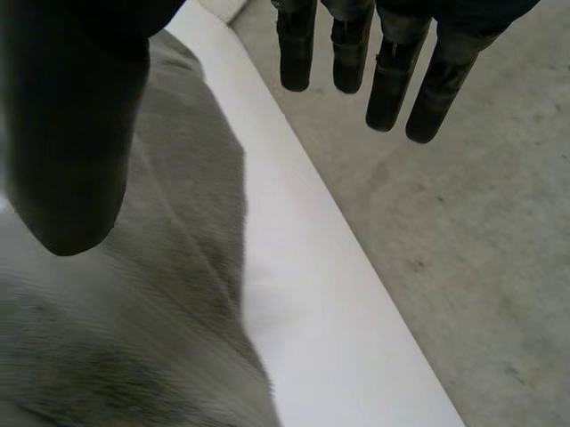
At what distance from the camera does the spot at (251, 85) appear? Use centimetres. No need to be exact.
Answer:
78
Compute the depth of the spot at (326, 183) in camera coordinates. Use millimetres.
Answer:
735
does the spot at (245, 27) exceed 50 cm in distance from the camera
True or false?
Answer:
True.
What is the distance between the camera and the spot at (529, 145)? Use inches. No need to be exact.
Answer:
21
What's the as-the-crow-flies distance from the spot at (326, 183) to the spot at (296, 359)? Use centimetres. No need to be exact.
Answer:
45
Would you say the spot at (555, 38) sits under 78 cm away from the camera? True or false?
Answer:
True.
